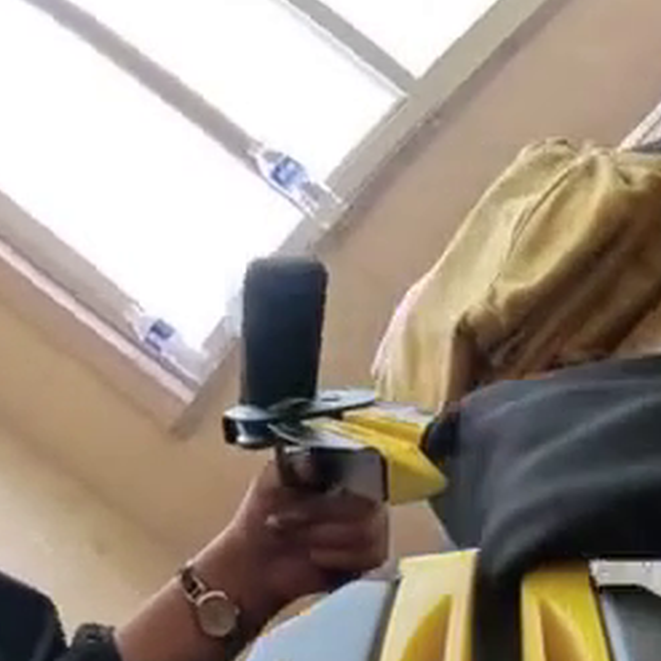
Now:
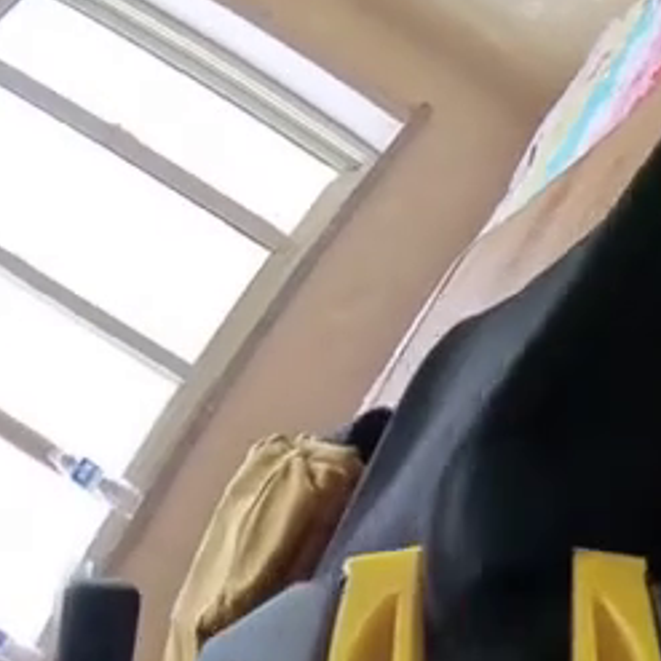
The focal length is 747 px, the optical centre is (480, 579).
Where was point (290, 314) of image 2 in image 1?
[537, 43]
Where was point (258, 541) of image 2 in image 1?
[547, 239]
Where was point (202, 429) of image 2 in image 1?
[422, 145]
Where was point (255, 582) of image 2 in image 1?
[541, 285]
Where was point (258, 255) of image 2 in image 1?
out of view
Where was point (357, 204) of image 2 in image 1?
out of view
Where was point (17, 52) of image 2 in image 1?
out of view
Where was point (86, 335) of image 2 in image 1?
[306, 32]
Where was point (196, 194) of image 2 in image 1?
out of view
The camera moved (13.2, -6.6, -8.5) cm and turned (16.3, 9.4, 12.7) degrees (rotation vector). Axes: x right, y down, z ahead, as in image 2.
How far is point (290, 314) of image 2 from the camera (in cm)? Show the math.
Match in image 1: (537, 43)
Lens distortion: too large to triangulate
Estimated depth: about 181.5 cm
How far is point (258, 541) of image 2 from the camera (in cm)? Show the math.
Match in image 1: (547, 239)
Lens distortion: too large to triangulate
Estimated depth: about 74.0 cm
